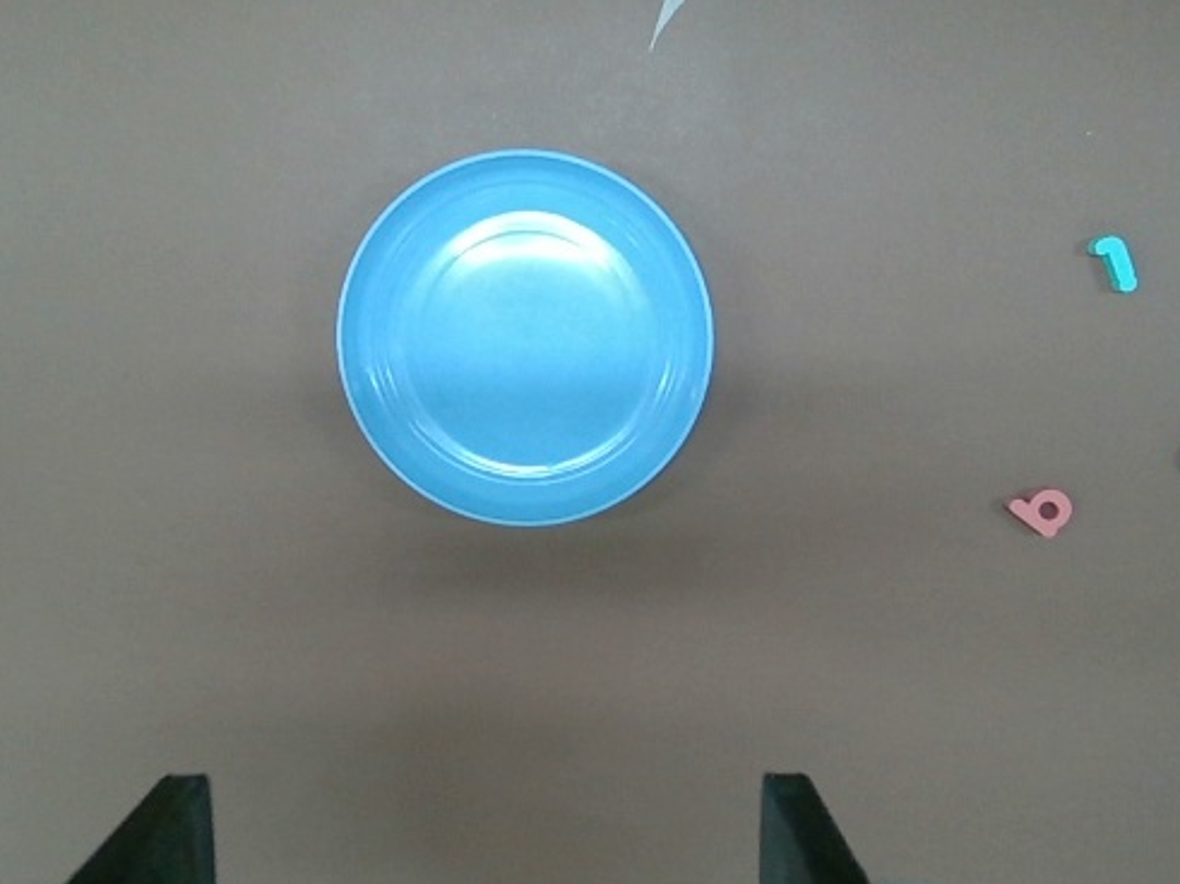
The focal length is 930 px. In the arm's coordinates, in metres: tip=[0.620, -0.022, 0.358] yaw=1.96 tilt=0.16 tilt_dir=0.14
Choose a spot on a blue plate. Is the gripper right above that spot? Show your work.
Blue plate: pixel (529, 337)
Where the gripper would land: (554, 399)
Offset right in the picture ≈ -0.013 m
Offset up in the picture ≈ 0.034 m
Picture right, in the arm's axes = (cos(yaw), sin(yaw)) = (cos(1.96), sin(1.96)) = (-0.379, 0.925)
Picture up, in the arm's axes = (-sin(yaw), cos(yaw)) = (-0.925, -0.379)
Move = offset right × picture right + offset up × picture up = -0.013 × (-0.379, 0.925) + 0.034 × (-0.925, -0.379) = (-0.027, -0.025) m
Goal = tip + move = (0.620, -0.022) + (-0.027, -0.025) = (0.593, -0.047) m
Length of the move = √((-0.027)² + (-0.025)²) = 0.037 m
Lined up (within 0.02 m)? 0.037 ≥ 0.02, so no
